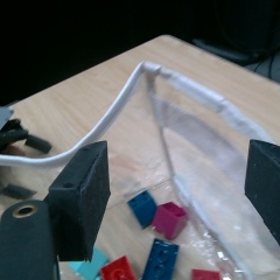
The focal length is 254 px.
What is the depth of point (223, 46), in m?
1.749
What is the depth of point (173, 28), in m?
1.695
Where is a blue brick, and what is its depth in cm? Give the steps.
Position in the image: (142, 207)
Opposite edges: (136, 196), (152, 219)
Apparent size = √((152 - 136)² + (219 - 196)²) = 28 px
Real size ≈ 3.5 cm
Depth = focal length × real size / apparent size = 254 × 3.5 / 28 = 31.8 cm
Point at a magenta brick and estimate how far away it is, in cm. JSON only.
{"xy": [169, 219], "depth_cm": 30.0}
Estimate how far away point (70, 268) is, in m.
0.300
